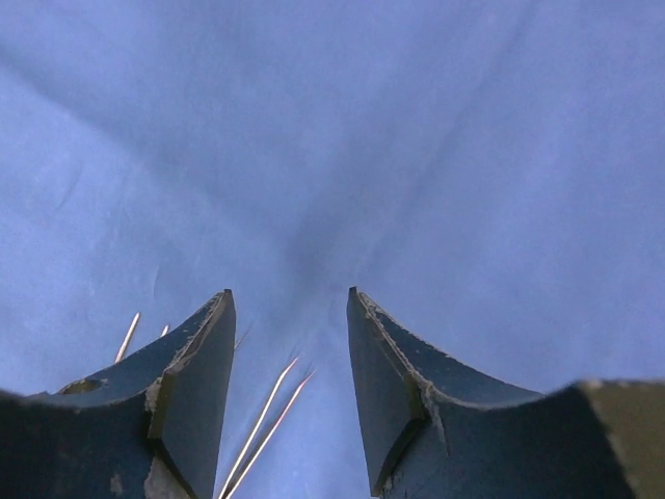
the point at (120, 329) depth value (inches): 8.0
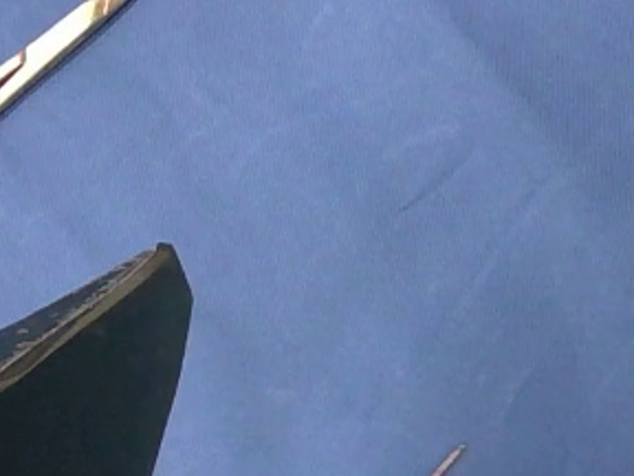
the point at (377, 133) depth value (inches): 9.4
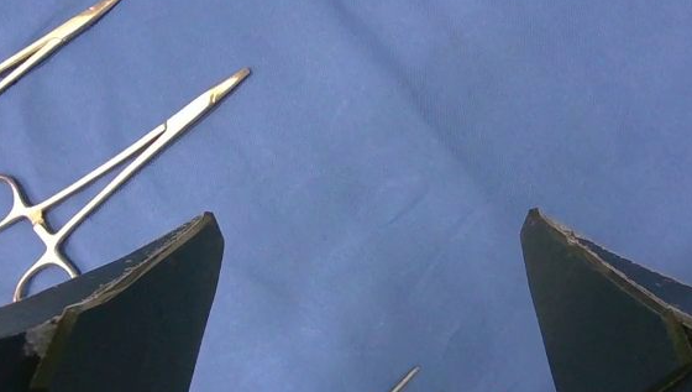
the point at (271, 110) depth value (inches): 9.3
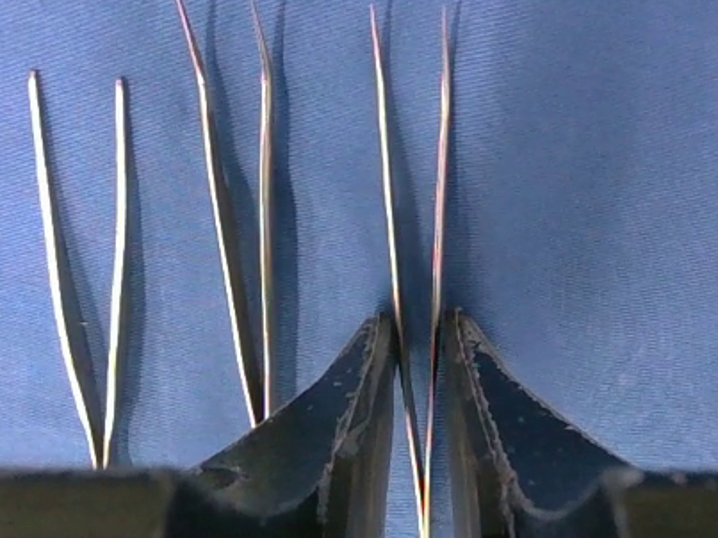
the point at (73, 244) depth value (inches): 5.9
